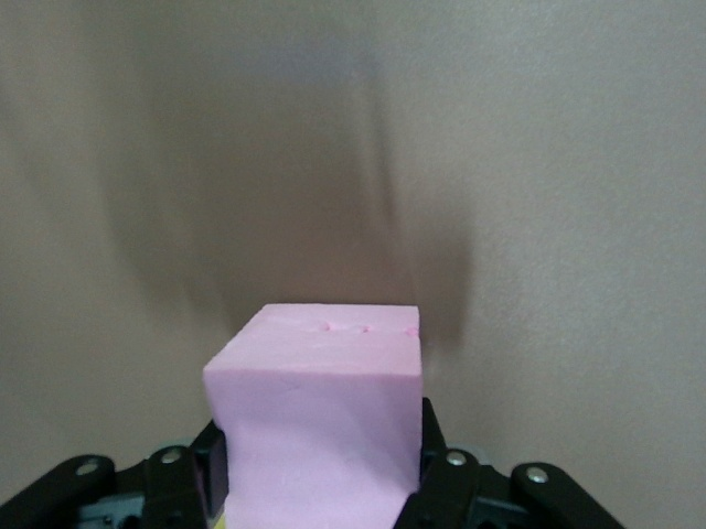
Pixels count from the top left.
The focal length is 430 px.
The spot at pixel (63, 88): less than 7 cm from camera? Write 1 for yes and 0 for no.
0
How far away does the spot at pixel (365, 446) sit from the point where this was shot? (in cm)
The z-distance from the camera to the spot at pixel (365, 446) is 12 cm.
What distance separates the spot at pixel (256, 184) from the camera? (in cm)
The spot at pixel (256, 184) sits 17 cm from the camera.
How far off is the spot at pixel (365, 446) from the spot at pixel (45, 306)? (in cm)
The spot at pixel (45, 306) and the spot at pixel (365, 446) are 17 cm apart.
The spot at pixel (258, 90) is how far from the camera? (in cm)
The camera is separated from the spot at pixel (258, 90) by 16 cm.
